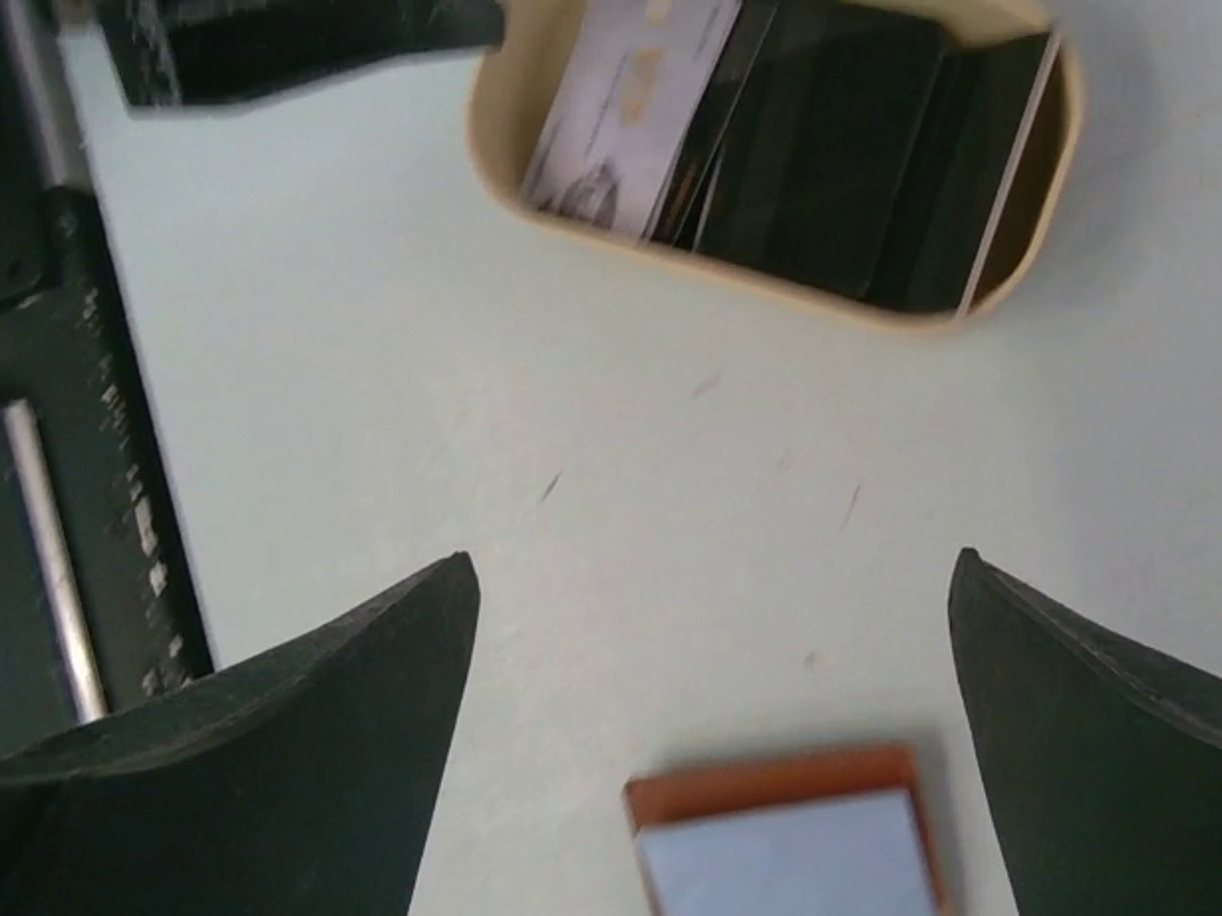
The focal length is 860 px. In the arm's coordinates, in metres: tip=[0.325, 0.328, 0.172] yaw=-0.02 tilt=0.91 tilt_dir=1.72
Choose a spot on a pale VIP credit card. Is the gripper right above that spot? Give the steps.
Pale VIP credit card: at (650, 40)
Spot straight below the gripper: (806, 522)
Offset right in the image ≈ -0.048 m
Offset up in the image ≈ 0.163 m
Image right, in the arm's axes = (cos(yaw), sin(yaw)) = (cos(-0.02), sin(-0.02)) = (1.000, -0.020)
Image up, in the arm's axes = (-sin(yaw), cos(yaw)) = (0.020, 1.000)
Move = offset right * image right + offset up * image up = -0.048 * (1.000, -0.020) + 0.163 * (0.020, 1.000) = (-0.045, 0.164) m
New position = tip + move = (0.325, 0.328) + (-0.045, 0.164) = (0.280, 0.492) m
Length of the move = sqrt((-0.045)^2 + 0.164^2) = 0.170 m
Lined up (within 0.02 m)? 0.170 >= 0.02, so no
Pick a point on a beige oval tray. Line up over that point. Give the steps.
Beige oval tray: at (515, 88)
Spot straight below the gripper: (806, 522)
Offset right in the image ≈ -0.098 m
Offset up in the image ≈ 0.152 m
Image right, in the arm's axes = (cos(yaw), sin(yaw)) = (cos(-0.02), sin(-0.02)) = (1.000, -0.020)
Image up, in the arm's axes = (-sin(yaw), cos(yaw)) = (0.020, 1.000)
Move = offset right * image right + offset up * image up = -0.098 * (1.000, -0.020) + 0.152 * (0.020, 1.000) = (-0.095, 0.154) m
New position = tip + move = (0.325, 0.328) + (-0.095, 0.154) = (0.230, 0.482) m
Length of the move = sqrt((-0.095)^2 + 0.154^2) = 0.181 m
Lined up already (within 0.02 m)? 0.181 >= 0.02, so no
